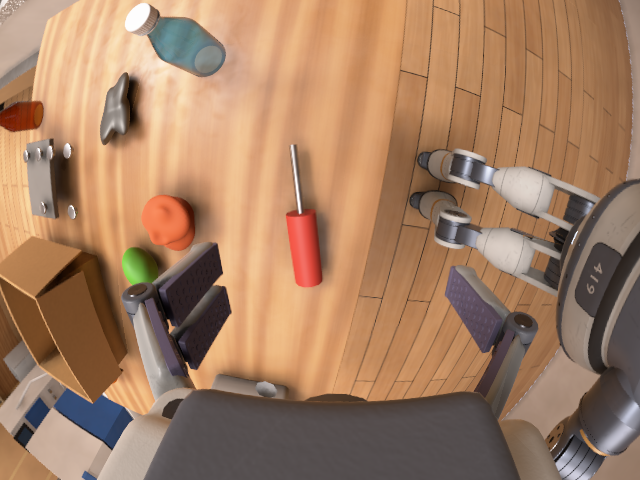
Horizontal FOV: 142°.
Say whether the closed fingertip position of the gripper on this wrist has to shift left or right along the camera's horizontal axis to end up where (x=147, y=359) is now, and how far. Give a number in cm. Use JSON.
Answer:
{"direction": "left", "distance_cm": 5.6}

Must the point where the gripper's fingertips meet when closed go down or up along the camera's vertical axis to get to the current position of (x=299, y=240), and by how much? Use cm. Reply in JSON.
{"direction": "up", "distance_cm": 2.1}

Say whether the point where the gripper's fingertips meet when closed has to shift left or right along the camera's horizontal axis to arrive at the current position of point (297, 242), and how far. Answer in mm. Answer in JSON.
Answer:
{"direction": "left", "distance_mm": 31}

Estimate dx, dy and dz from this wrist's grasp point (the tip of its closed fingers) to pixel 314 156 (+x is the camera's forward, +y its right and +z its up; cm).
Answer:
(12.9, -1.4, 10.8)

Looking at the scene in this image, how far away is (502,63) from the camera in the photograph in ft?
2.517

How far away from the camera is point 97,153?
9.91 inches

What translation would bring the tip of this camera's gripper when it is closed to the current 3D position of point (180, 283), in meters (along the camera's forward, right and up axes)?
(-0.039, -0.064, 0.004)

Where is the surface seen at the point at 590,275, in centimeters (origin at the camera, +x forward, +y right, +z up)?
(20.8, 36.3, -4.8)

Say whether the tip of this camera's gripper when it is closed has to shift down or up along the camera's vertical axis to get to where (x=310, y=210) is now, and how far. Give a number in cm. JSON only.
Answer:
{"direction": "up", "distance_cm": 5.3}

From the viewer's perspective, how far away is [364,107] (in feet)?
0.787

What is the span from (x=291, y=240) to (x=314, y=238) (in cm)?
2.4

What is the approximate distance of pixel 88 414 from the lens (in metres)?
1.137

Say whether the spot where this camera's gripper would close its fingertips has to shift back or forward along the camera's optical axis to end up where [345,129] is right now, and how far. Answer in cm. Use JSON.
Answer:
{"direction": "forward", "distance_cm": 11.8}

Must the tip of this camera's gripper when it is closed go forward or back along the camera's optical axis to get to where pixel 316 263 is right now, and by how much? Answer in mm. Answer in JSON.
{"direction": "forward", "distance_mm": 143}

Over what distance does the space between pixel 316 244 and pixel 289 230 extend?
0.104 feet

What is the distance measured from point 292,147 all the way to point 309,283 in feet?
0.469

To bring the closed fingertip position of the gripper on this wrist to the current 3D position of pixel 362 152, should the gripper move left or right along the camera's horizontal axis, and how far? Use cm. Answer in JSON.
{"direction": "right", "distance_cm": 3.6}

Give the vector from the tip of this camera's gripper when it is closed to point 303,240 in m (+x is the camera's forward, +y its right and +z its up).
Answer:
(0.129, -0.025, 0.021)

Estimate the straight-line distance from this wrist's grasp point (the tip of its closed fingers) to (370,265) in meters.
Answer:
1.021

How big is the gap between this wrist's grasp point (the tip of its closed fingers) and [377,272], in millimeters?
1044
